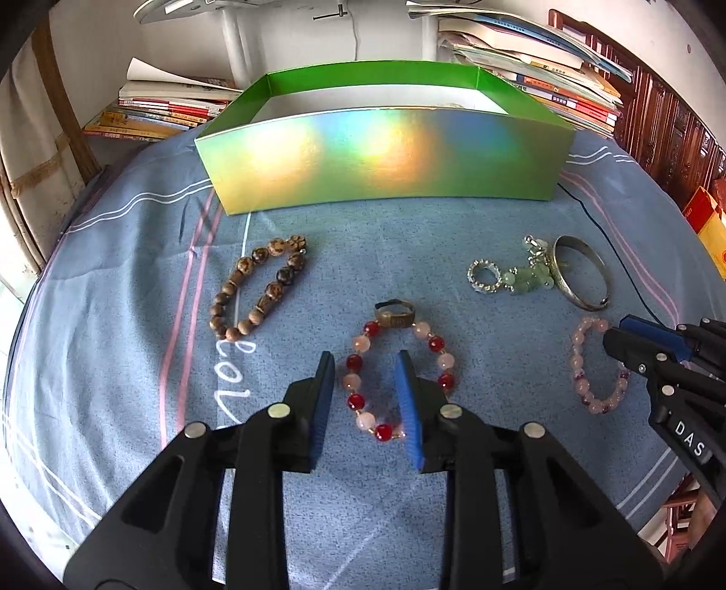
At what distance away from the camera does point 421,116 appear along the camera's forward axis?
142 millimetres

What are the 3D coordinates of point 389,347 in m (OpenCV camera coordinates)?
(0.013, 0.029, 0.135)

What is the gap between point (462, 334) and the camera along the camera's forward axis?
137 millimetres

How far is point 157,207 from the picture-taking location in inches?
8.81

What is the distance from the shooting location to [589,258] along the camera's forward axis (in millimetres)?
160

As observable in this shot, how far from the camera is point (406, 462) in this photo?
0.336ft

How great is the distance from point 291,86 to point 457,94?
21.0cm

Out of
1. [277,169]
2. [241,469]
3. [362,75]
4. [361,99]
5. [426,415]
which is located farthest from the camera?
[361,99]

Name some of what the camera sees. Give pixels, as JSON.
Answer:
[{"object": "red-pink bracelet", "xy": [437, 343]}]

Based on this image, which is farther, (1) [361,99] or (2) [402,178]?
(1) [361,99]

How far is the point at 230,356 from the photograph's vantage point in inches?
5.30

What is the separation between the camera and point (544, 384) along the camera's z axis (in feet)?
0.380

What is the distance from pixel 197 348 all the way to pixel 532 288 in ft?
0.663

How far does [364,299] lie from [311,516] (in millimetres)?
114

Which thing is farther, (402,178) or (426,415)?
(402,178)

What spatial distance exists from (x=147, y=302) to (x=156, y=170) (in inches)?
9.82

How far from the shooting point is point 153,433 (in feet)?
0.348

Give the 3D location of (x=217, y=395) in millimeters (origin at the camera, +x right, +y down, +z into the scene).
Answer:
(-75, 55, 122)
